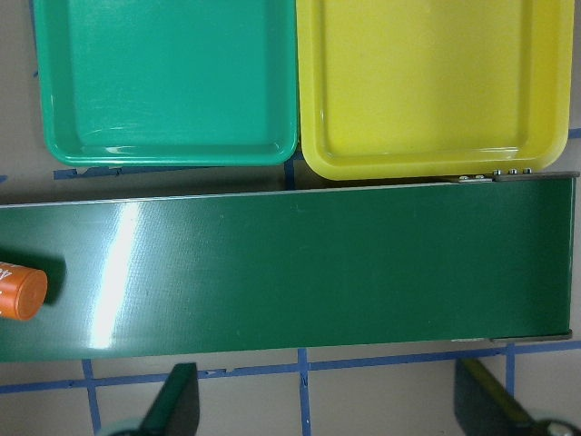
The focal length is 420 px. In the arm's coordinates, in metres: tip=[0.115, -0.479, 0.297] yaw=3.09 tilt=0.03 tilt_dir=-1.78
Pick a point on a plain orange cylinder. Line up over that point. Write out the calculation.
Plain orange cylinder: at (23, 285)
Where the gripper would land: (305, 259)
Gap right in the picture ≈ -0.249 m
Gap up in the picture ≈ -0.013 m
Picture right, in the arm's axes = (cos(yaw), sin(yaw)) = (cos(3.09), sin(3.09)) = (-0.999, 0.052)
Picture up, in the arm's axes = (-sin(yaw), cos(yaw)) = (-0.052, -0.999)
Move = gap right × picture right + gap up × picture up = -0.249 × (-0.999, 0.052) + (-0.013) × (-0.052, -0.999) = (0.249, 0.000) m
Target = tip + move = (0.115, -0.479) + (0.249, 0.000) = (0.364, -0.479) m
Distance to move = √(0.249² + 0.000²) = 0.249 m
Lined up already (within 0.02 m)? 0.249 ≥ 0.02, so no
